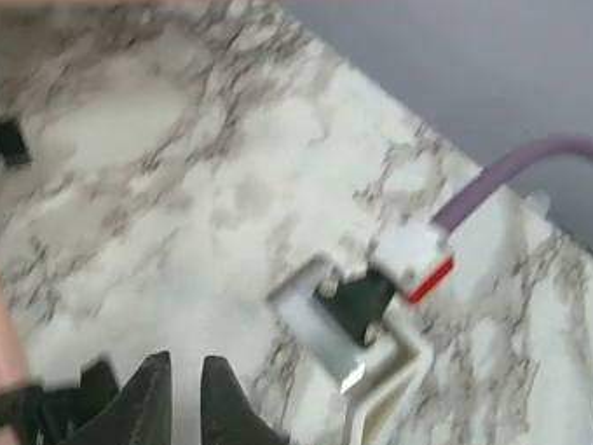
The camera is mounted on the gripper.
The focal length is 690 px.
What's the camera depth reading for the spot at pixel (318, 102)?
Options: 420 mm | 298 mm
420 mm
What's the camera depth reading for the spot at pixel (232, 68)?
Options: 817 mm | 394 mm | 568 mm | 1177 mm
394 mm
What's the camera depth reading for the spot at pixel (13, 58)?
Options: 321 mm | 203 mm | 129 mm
321 mm
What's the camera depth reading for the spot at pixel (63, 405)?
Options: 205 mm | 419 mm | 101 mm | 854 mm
205 mm
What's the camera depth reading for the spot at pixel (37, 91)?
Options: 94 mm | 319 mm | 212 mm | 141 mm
319 mm
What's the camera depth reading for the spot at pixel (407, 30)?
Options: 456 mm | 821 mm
456 mm
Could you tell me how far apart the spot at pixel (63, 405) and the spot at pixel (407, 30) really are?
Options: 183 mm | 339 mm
339 mm
